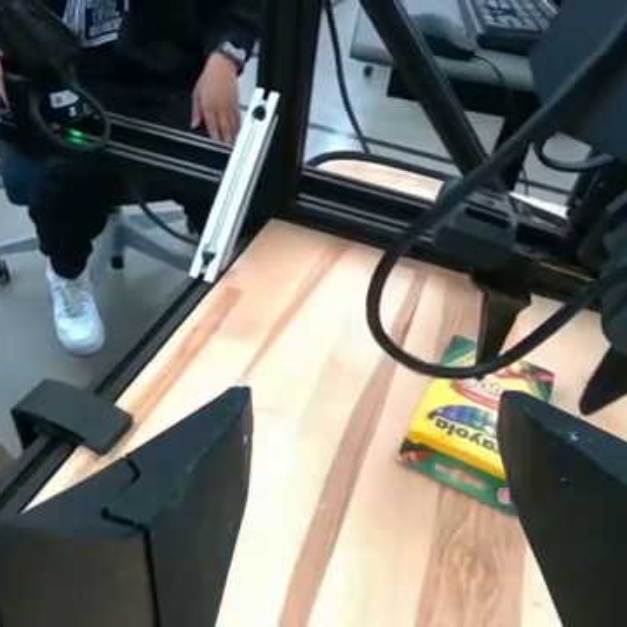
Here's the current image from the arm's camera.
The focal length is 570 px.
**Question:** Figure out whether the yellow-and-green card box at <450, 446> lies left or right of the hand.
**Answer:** right

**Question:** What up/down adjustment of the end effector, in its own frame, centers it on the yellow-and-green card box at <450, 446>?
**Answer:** down 4.9 inches

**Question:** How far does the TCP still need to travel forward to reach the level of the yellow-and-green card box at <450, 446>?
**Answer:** 6.8 inches

